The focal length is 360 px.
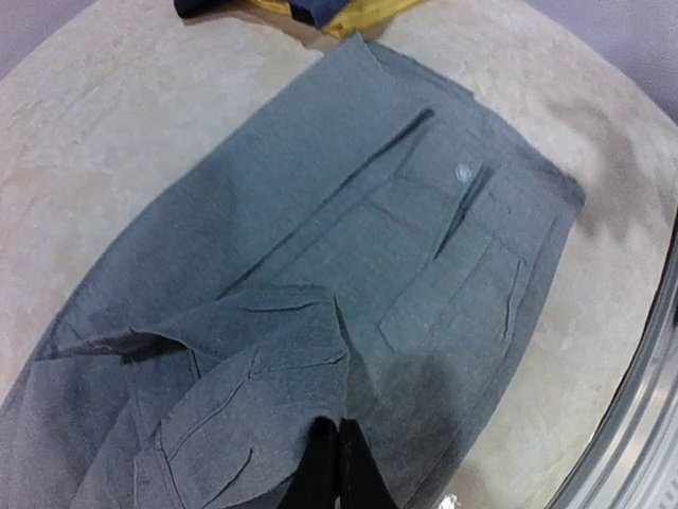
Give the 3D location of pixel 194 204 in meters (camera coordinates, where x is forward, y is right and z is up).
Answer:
(0.222, -0.093, 0.029)

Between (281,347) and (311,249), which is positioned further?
(311,249)

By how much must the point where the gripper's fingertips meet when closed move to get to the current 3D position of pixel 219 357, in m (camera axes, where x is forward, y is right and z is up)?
(0.095, -0.065, -0.008)

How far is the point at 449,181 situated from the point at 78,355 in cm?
27.1

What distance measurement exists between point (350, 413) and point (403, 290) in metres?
0.077

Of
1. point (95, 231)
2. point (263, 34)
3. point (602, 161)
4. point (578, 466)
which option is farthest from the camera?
point (263, 34)

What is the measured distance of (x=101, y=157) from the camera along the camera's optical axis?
0.247m

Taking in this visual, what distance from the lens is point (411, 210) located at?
223 mm

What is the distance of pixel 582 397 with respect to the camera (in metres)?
0.195

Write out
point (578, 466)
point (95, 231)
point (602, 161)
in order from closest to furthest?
point (578, 466) → point (95, 231) → point (602, 161)

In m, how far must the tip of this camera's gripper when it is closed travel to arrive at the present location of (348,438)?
0.015

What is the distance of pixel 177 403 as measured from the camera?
0.562ft

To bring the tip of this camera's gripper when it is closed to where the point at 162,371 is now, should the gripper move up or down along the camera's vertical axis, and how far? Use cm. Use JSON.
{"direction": "down", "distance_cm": 2.0}

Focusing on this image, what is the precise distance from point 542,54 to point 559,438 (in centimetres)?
35.7

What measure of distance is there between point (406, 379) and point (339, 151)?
0.155 m

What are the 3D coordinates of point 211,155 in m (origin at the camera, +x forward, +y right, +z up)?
(0.242, -0.089, 0.067)

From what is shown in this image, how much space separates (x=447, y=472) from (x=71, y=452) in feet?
0.772

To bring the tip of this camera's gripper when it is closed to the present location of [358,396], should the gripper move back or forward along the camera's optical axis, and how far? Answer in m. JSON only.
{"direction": "forward", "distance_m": 0.095}

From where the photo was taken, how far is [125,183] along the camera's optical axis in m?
0.239

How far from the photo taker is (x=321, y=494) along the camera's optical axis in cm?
5.9

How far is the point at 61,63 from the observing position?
0.953 ft

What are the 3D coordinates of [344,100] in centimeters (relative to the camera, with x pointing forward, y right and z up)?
(25.8, 0.6, 11.3)

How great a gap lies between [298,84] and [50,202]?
0.230 m

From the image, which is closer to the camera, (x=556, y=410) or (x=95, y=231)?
(x=556, y=410)

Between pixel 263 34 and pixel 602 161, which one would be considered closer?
pixel 602 161

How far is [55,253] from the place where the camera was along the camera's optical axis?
220mm

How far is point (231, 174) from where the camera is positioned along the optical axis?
0.765ft
